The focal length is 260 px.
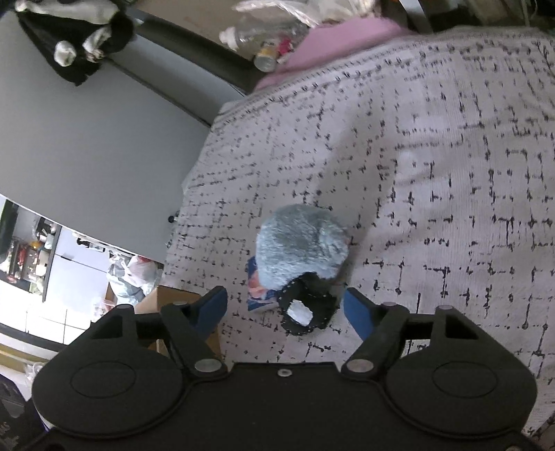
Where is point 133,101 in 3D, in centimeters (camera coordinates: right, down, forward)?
(-84.3, -70.6, 113.5)

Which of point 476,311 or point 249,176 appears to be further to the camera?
point 249,176

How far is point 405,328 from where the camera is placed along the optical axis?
7.6 cm

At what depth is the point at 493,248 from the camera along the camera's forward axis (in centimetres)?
15.3

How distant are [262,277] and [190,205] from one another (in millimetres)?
320

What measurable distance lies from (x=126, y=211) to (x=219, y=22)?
1.038 m

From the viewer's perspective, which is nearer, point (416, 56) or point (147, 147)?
point (416, 56)

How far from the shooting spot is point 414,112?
238 millimetres

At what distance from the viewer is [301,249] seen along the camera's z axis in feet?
0.698

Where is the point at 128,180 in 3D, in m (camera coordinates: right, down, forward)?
(-0.826, -0.253, 1.175)

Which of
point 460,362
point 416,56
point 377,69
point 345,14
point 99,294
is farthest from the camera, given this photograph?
point 99,294

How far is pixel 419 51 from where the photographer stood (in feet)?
0.810

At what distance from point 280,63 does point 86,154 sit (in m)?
1.078

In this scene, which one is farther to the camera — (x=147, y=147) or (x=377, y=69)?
(x=147, y=147)

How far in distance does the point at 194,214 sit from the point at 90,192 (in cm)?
97.6

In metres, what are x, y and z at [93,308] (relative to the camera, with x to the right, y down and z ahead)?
(-1.751, 0.728, 1.821)

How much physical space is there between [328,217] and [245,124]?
325 millimetres

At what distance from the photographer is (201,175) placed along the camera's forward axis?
20.02 inches

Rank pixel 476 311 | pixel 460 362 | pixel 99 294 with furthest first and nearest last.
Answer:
pixel 99 294 → pixel 476 311 → pixel 460 362

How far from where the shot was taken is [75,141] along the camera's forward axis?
0.916 metres

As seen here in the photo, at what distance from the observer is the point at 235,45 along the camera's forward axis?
20.39 inches

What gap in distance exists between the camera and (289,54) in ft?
1.735

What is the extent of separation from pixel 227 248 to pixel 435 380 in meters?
0.363
